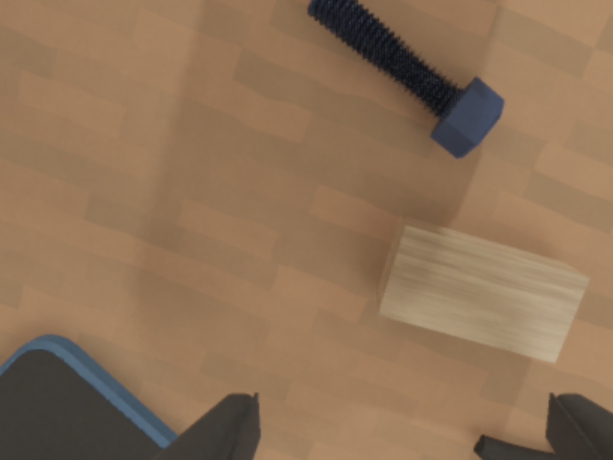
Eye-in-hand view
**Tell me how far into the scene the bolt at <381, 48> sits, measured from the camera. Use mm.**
123mm

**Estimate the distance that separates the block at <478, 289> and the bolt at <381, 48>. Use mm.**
62mm

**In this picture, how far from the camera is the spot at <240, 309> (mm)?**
150mm

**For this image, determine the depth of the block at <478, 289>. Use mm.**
123mm

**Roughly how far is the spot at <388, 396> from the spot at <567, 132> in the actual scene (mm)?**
90mm

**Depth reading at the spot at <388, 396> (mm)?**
149mm

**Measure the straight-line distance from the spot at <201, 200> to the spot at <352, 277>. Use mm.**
47mm

